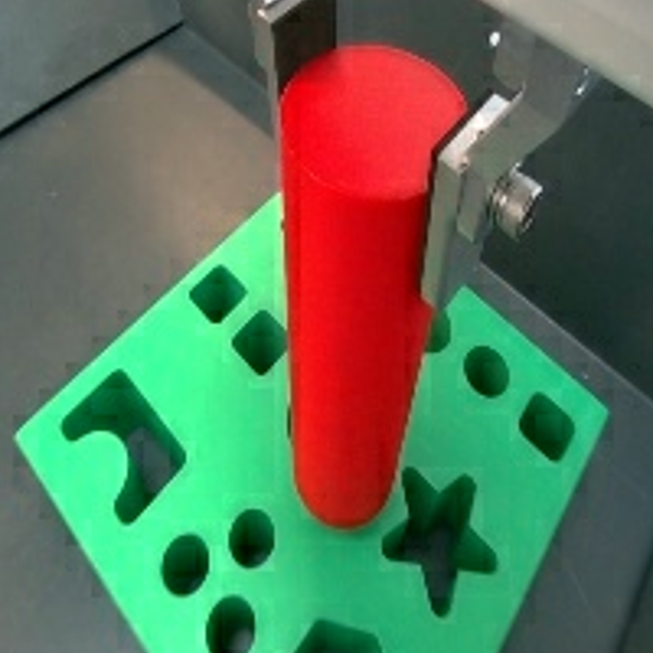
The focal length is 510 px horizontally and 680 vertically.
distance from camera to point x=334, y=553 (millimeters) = 243
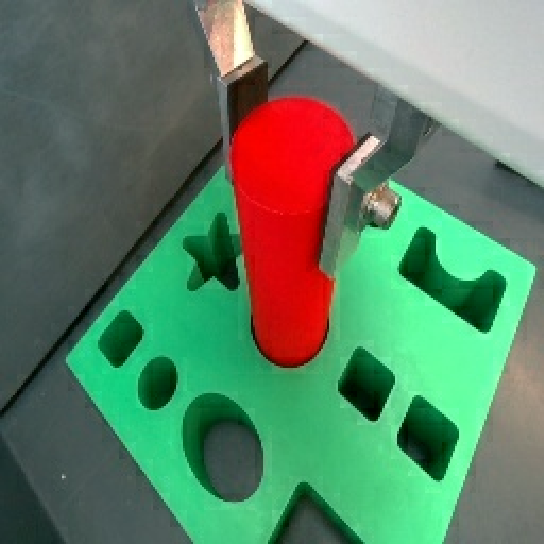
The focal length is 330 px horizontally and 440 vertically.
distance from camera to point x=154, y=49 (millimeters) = 319
